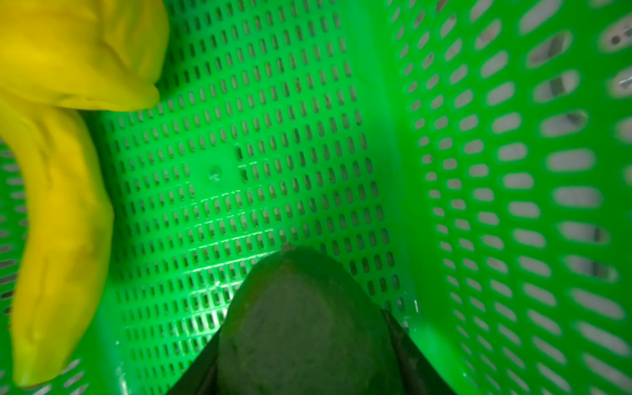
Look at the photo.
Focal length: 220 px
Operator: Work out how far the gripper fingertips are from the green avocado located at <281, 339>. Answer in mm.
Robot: roughly 37mm
